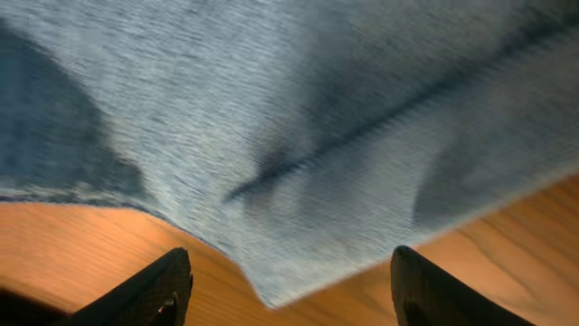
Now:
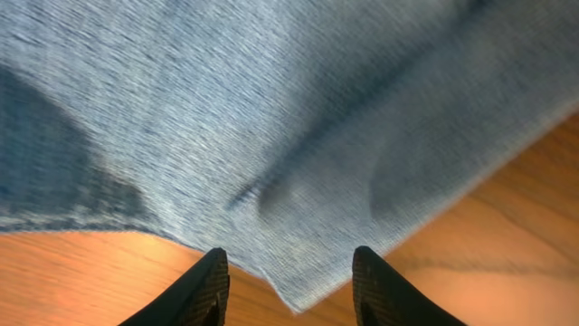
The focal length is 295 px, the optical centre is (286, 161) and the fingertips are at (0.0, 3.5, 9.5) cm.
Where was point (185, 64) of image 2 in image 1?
[199, 63]
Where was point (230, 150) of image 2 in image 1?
[232, 150]
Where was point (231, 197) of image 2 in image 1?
[227, 192]
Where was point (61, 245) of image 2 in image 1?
[60, 211]
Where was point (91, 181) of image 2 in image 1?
[95, 159]
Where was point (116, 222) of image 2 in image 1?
[114, 199]
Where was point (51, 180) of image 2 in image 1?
[57, 156]
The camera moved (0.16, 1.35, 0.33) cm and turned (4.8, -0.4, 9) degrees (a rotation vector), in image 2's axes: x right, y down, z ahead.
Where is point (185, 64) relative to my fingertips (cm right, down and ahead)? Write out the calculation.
Match in image 1: (199, 63)
Lens distortion: small
Without the rotation = (199, 63) rotated by (-4.8, 0.4, -9) degrees = (191, 104)
Parallax in y = 104 - 64 = 40 px
Pixels from centre = 104 - 161 = -57 px
Depth = (focal length · move down - pixels from centre · move ahead) / parallax = (295 · 1.35 - (-57) · 0.33) / 40 = (398.25 - (-18.81)) / 40 = 417.06 / 40 = 10.4 cm
Right of the camera = (x - centre x) · depth / focal length = (185 - 286) · 10.4 / 295 = -3.6 cm
Down from the camera = (y - centre y) · depth / focal length = (64 - 161) · 10.4 / 295 = -3.4 cm
From the fingertips = (right, down, depth) - fingertips = (-3.6, -3.4, 10.4) - (0.0, 3.5, 9.5) = (-3.6, -6.9, 0.9) cm
Between the fingers? no
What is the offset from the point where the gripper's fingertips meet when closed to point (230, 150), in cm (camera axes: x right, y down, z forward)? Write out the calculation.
Match in image 1: (232, 150)
Lens distortion: small
Without the rotation = (232, 150) rotated by (-4.8, 0.4, -9) degrees = (235, 183)
Parallax in y = 183 - 150 = 33 px
Pixels from centre = 183 - 161 = 22 px
Depth = (focal length · move down - pixels from centre · move ahead) / parallax = (295 · 1.35 - 22 · 0.33) / 33 = (398.25 - 7.26) / 33 = 390.99 / 33 = 11.8 cm
Right of the camera = (x - centre x) · depth / focal length = (230 - 286) · 11.8 / 295 = -2.2 cm
Down from the camera = (y - centre y) · depth / focal length = (150 - 161) · 11.8 / 295 = -0.4 cm
From the fingertips = (right, down, depth) - fingertips = (-2.2, -0.4, 11.8) - (0.0, 3.5, 9.5) = (-2.2, -3.9, 2.3) cm
Between the fingers? no
